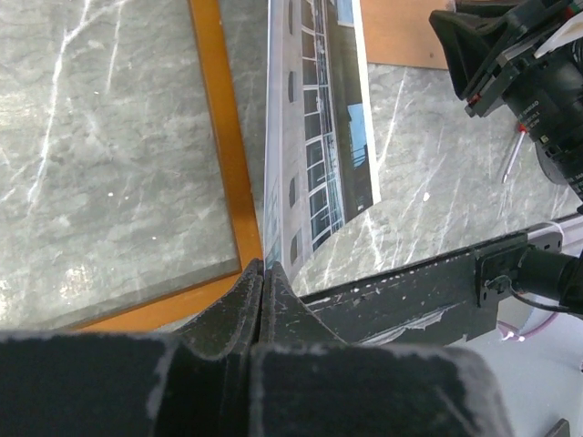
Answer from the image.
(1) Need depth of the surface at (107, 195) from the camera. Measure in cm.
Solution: 27.1 centimeters
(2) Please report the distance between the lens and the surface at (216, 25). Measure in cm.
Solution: 28.1 centimeters
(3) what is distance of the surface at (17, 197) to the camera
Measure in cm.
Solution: 24.3 centimeters
